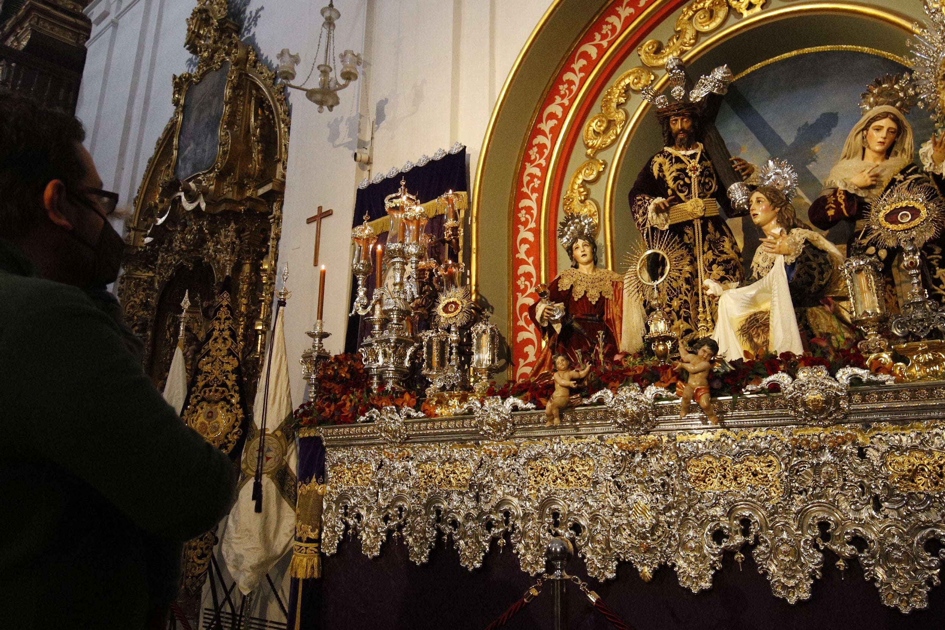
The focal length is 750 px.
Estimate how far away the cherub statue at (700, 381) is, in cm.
270.7
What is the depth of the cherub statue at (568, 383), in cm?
307.2
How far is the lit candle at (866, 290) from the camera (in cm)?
308.4
